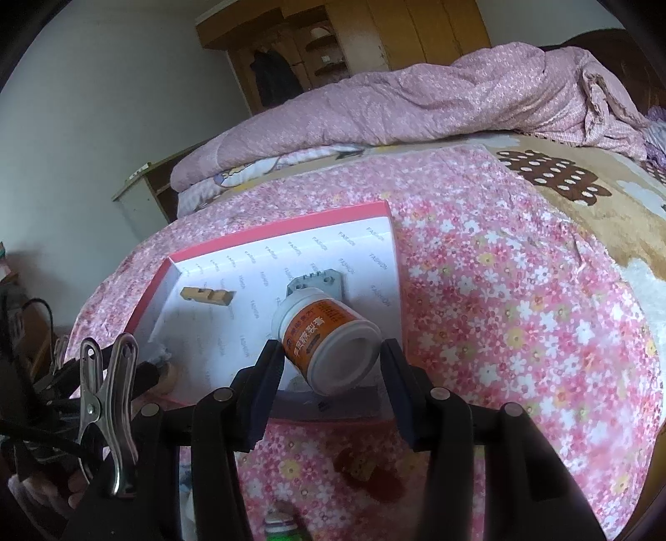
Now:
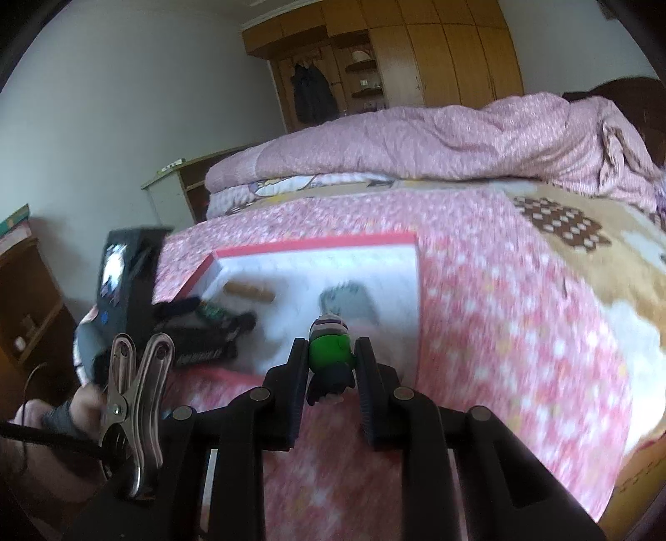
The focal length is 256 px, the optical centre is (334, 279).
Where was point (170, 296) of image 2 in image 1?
[132, 311]
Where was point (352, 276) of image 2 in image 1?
[317, 263]
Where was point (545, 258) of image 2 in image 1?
[547, 215]
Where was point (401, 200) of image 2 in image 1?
[372, 168]
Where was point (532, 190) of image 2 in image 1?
[514, 143]
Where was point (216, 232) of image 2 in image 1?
[181, 233]
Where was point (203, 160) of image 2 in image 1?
[168, 160]
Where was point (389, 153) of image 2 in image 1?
[355, 121]
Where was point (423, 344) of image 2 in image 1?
[410, 340]
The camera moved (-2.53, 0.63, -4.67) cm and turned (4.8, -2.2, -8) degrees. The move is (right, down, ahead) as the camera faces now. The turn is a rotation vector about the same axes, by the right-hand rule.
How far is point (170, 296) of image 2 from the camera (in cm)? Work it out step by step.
Match in image 1: (132, 311)
Lens distortion: too large to triangulate
Depth: about 34.4 cm
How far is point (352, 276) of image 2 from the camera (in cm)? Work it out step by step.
Match in image 1: (317, 263)
Lens distortion: small
Corrected for the turn = (317, 263) rotated by (-4.8, 2.2, 8) degrees = (328, 283)
Parallax in x = 328 - 352 = -24 px
Pixels from centre = 328 - 334 = -6 px
Depth = (focal length * move right - pixels from centre * move ahead) / parallax = (256 * (-2.53) - (-6) * (-4.67)) / (-24) = (-647.68 - 28.02) / (-24) = -675.7 / (-24) = 28.2 cm
